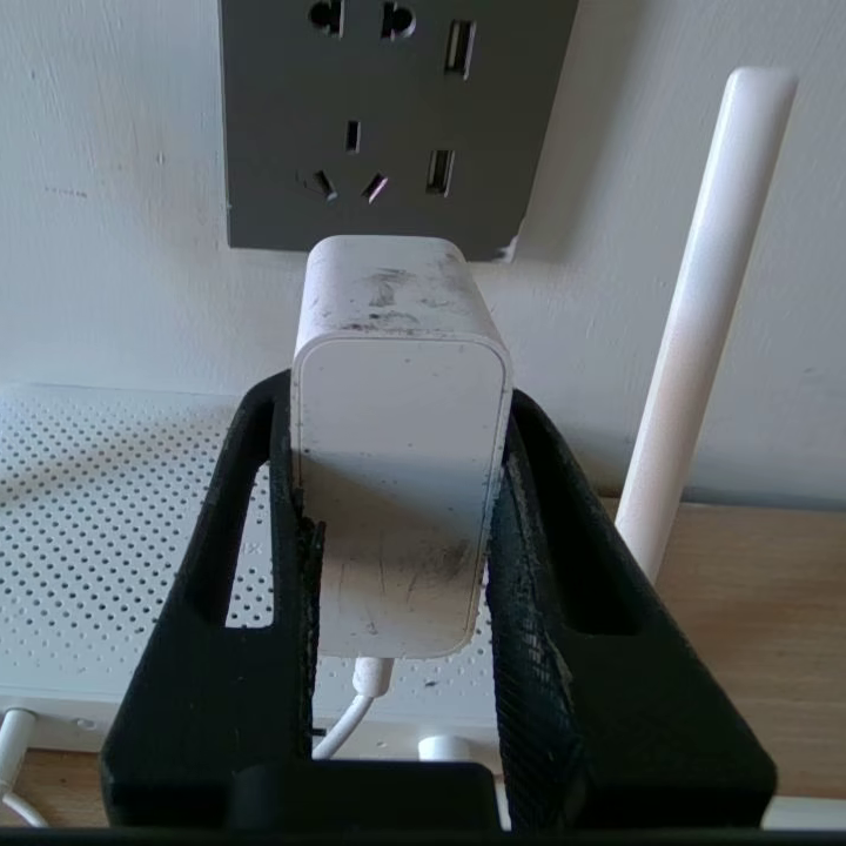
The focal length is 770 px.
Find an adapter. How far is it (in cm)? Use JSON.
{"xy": [400, 470], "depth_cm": 10.7}
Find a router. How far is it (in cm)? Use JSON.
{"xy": [40, 551], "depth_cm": 24.4}
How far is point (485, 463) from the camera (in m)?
0.11
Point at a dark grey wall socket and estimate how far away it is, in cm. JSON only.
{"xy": [394, 116], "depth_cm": 20.7}
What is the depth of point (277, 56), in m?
0.20
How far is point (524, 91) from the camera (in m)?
0.20
